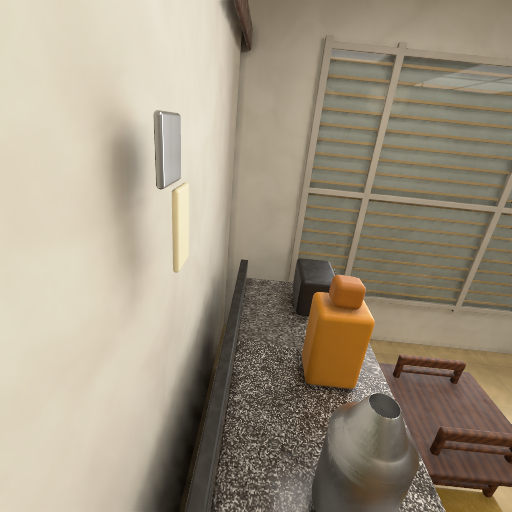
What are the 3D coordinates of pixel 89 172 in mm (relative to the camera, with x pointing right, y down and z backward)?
(-282, -141, -509)

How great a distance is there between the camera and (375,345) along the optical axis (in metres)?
3.309

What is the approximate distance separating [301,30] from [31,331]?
2.703m

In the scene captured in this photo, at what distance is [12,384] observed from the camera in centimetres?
38.8

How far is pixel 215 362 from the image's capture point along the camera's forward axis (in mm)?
2851

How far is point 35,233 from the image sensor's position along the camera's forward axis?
0.401 metres

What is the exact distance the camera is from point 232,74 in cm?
206.1

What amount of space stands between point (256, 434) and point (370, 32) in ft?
9.137

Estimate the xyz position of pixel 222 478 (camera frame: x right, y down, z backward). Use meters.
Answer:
(-0.120, 0.800, -1.081)

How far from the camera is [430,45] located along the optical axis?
2296mm

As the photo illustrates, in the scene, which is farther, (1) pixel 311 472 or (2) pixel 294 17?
(2) pixel 294 17

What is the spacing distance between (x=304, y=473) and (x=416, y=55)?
2793 millimetres

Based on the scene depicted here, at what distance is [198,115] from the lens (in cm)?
122.5

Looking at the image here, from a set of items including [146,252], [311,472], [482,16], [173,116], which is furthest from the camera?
[482,16]

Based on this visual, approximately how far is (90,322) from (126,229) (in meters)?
0.215

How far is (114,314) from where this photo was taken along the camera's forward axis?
657mm

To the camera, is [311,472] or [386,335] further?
[386,335]

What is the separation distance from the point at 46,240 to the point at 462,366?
7.157 ft

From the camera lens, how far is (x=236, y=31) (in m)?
2.038

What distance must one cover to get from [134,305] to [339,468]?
0.733 m

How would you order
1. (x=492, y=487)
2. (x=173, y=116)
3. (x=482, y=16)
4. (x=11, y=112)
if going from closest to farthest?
(x=11, y=112) < (x=173, y=116) < (x=492, y=487) < (x=482, y=16)

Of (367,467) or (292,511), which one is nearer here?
(367,467)

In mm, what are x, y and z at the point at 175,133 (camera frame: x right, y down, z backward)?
(-176, -267, -656)
